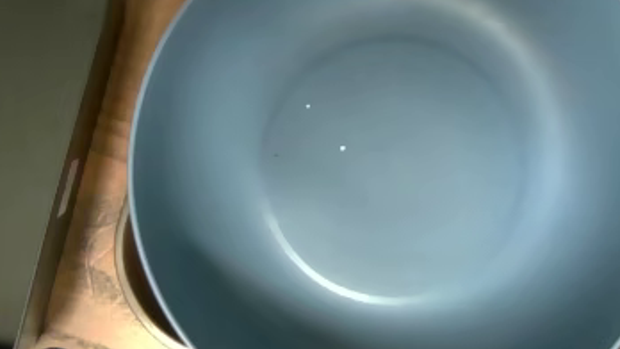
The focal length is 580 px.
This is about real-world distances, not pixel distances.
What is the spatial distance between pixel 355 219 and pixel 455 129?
59 millimetres

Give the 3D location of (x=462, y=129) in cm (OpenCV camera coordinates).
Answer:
(6.7, -2.0, 25.0)

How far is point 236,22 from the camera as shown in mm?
218

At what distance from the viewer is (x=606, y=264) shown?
0.22 meters

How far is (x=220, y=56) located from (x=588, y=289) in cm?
17.0

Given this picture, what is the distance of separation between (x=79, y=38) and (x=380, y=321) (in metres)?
0.17

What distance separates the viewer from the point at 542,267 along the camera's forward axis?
0.792 feet

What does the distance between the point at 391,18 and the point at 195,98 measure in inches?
3.50

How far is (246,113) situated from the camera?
0.785 feet

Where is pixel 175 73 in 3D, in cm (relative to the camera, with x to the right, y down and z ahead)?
(-4.7, -3.5, 20.6)

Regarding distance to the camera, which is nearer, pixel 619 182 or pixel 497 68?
pixel 619 182

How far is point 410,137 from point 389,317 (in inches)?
3.11

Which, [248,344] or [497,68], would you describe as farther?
[497,68]

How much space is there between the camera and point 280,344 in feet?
0.77

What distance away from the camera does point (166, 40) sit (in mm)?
196

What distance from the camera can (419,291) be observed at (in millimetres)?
252

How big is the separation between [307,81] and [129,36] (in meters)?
0.08

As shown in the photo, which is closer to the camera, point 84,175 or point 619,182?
point 619,182

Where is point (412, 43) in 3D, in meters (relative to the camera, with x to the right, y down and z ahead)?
(0.044, -0.056, 0.247)

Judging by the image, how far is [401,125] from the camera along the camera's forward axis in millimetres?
249

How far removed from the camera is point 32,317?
0.24 meters
